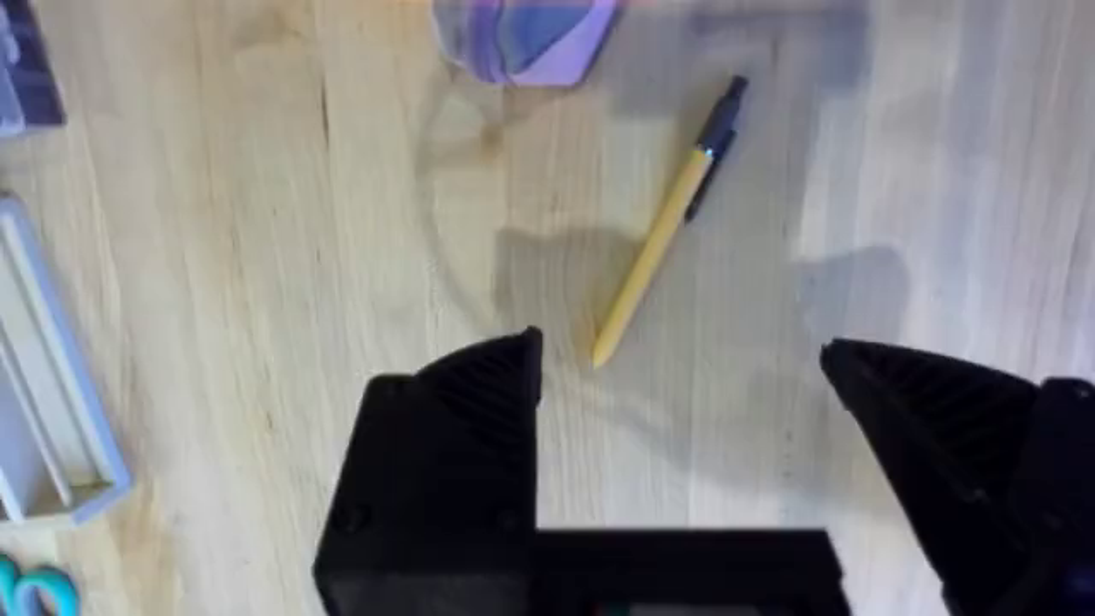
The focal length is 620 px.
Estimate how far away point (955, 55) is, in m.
0.26
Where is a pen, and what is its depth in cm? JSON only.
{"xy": [716, 137], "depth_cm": 27.2}
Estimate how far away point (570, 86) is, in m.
0.28
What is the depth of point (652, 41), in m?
0.28
